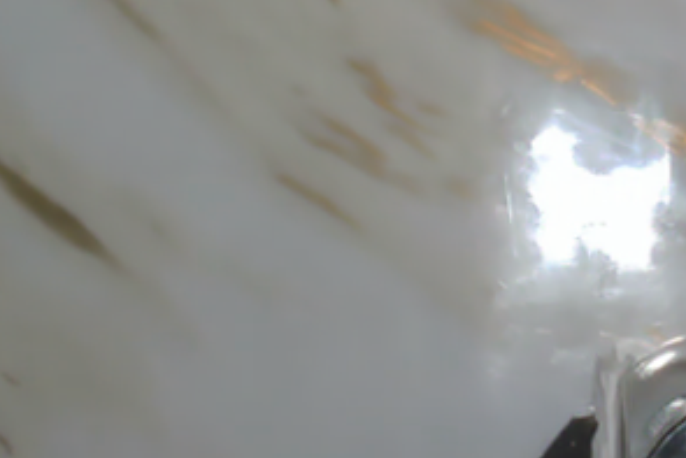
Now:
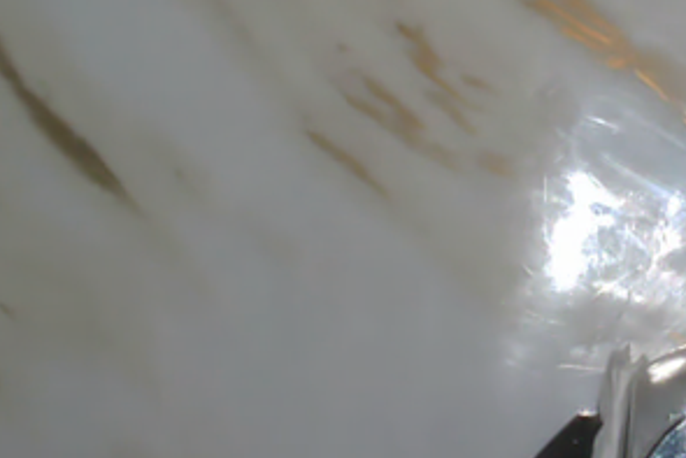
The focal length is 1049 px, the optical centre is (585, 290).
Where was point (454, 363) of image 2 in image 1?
[442, 381]
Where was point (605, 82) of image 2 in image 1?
[555, 95]
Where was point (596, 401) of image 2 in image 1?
[589, 402]
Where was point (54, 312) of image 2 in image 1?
[55, 375]
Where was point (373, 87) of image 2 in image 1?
[333, 124]
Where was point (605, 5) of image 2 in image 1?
[547, 20]
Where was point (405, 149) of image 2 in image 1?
[371, 181]
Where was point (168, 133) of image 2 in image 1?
[142, 191]
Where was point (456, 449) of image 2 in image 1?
out of view
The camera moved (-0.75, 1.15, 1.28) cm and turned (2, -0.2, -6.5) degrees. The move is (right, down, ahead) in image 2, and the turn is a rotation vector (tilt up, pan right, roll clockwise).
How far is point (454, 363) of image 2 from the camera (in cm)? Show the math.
Match in image 1: (442, 381)
Lens distortion: small
Corrected for the turn = (442, 381) rotated by (-2, 0.2, 6.5) degrees = (434, 401)
Shift in y = 401 − 363 = 38 px
Pixels from centre = 401 − 290 = 111 px
Depth = (focal length × move down − pixels from centre × move ahead) / shift = (1049 × 1.15 − 111 × 1.28) / 38 = (1206.35 − 142.08) / 38 = 1064.27 / 38 = 28.0 cm
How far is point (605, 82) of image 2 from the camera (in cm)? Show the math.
Match in image 1: (555, 95)
Lens distortion: small
Corrected for the turn = (555, 95) rotated by (-2, 0.2, 6.5) degrees = (579, 131)
Shift in y = 131 − 82 = 49 px
Pixels from centre = 131 − 290 = -159 px
Depth = (focal length × move down − pixels from centre × move ahead) / shift = (1049 × 1.15 − (-159) × 1.28) / 49 = (1206.35 − (-203.52)) / 49 = 1409.87 / 49 = 28.8 cm
